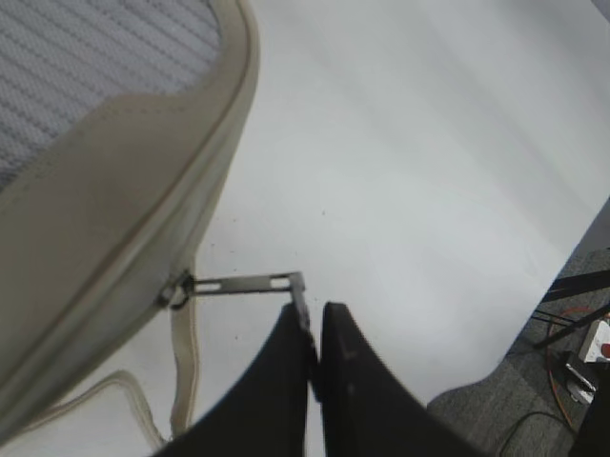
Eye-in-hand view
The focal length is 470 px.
[request] What's the z-distance of the point at column 495, row 109 from the camera? Reply in plain English.
[reply] That's 39.1 centimeters.
[request] Depth reading at the point at column 374, row 342? Reply in plain English.
[reply] It's about 29.0 centimeters away.
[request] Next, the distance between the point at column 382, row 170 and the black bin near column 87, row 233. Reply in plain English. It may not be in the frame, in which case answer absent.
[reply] absent
[request] Point to a loose cream strap. It may not be in the frame, in which case answer absent.
[reply] column 181, row 371
